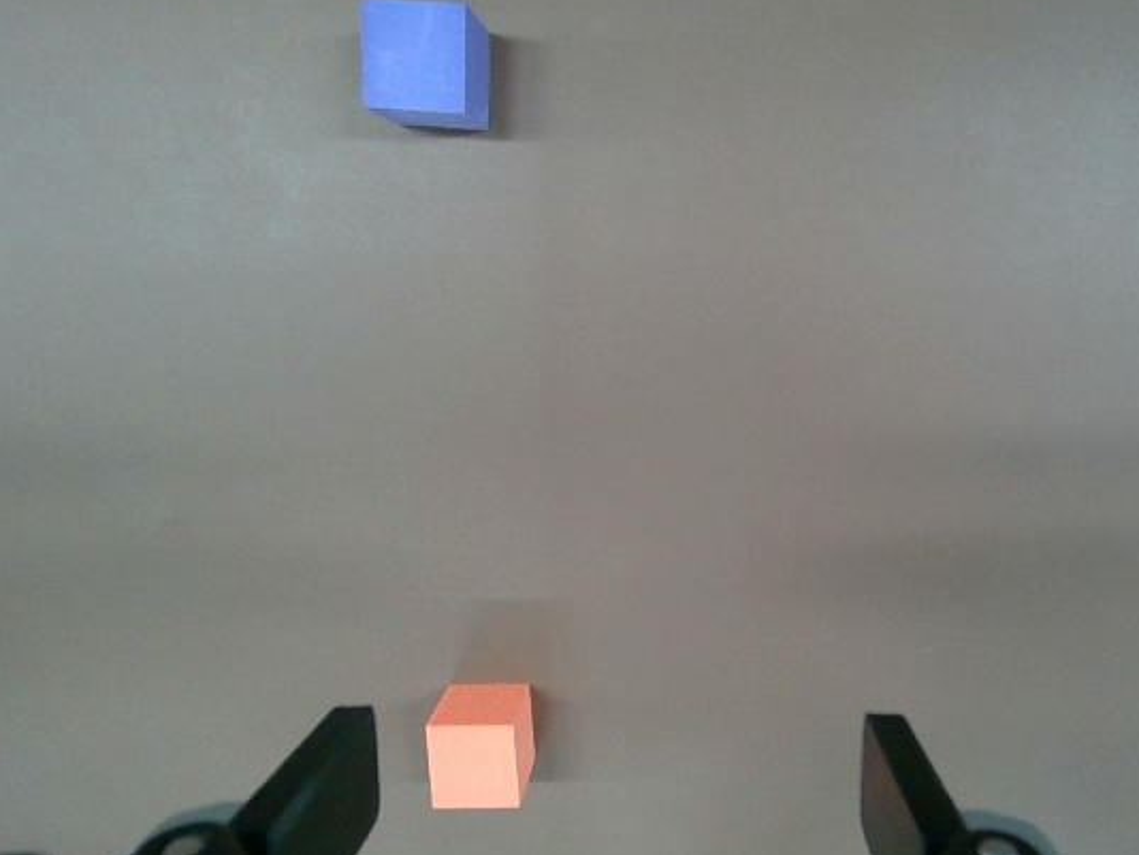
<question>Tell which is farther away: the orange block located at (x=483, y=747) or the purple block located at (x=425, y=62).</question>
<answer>Looks like the orange block.</answer>
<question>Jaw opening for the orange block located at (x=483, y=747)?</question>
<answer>Approximately 7.9 centimetres.</answer>
